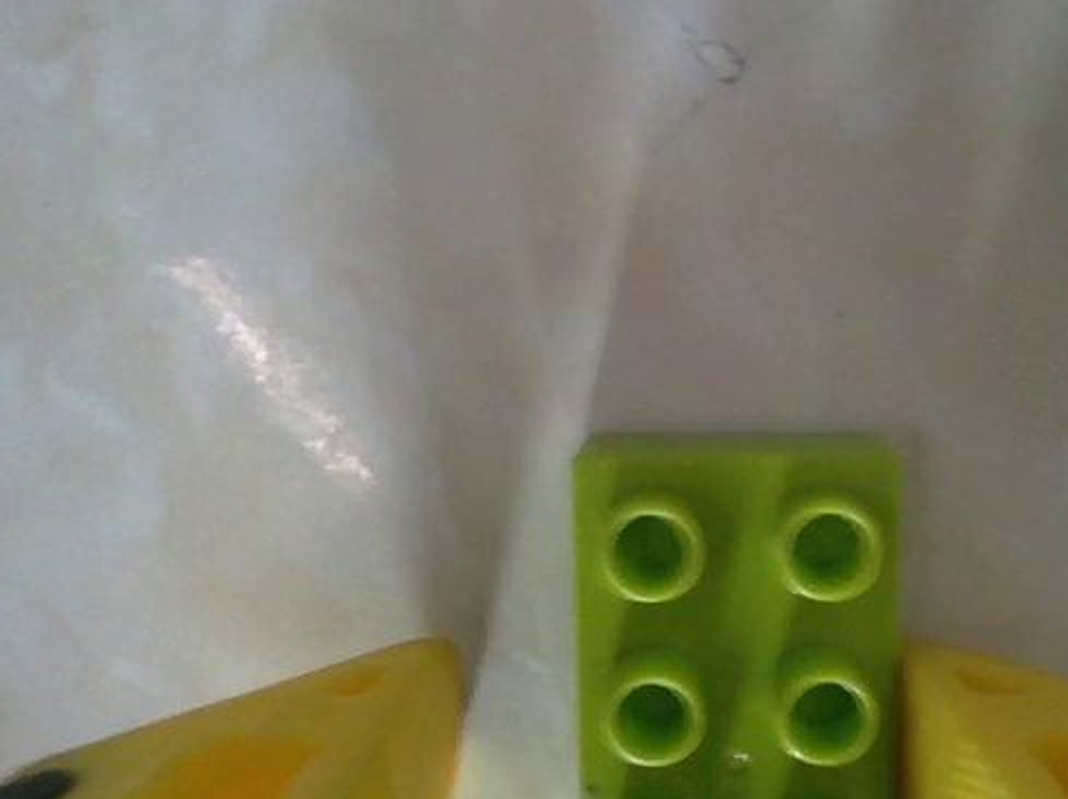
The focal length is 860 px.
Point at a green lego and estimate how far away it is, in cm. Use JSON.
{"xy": [739, 642], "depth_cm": 8.2}
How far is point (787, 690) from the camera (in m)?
0.08
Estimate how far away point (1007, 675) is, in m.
0.08
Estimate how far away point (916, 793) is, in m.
0.08
